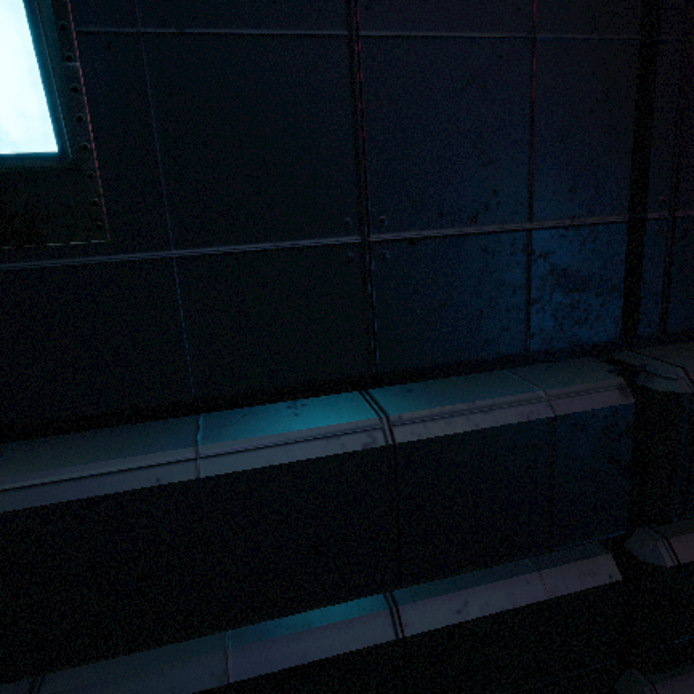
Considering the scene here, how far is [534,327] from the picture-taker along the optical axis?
2355 mm

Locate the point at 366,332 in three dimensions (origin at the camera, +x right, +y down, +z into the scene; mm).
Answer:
(82, -64, 2168)

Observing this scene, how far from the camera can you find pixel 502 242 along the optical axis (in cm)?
222

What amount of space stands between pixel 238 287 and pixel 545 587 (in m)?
2.04

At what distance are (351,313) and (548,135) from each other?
1.13m

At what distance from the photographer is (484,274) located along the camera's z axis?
7.32 feet

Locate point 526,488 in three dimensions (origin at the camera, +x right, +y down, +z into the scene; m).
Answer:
(0.80, 0.63, 2.30)

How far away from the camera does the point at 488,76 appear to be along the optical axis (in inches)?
79.8

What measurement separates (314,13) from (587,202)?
1.39 meters

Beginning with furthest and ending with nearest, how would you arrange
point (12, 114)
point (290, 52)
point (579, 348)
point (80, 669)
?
point (579, 348)
point (80, 669)
point (290, 52)
point (12, 114)

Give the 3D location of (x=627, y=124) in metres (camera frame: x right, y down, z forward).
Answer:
(1.24, -0.98, 2.22)

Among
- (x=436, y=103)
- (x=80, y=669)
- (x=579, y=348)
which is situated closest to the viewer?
(x=436, y=103)

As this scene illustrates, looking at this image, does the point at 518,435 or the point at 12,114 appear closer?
the point at 12,114

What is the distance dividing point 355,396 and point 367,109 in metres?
1.22

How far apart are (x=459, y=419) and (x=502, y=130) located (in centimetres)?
122

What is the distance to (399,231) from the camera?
6.88 feet

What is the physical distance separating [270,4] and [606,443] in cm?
227

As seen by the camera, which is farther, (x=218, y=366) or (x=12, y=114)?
(x=218, y=366)

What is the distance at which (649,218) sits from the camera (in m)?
2.36

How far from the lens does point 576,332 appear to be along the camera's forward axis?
241 centimetres

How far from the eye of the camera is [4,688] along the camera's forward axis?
2127 millimetres

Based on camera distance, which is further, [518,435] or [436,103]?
[518,435]

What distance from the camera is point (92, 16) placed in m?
1.68
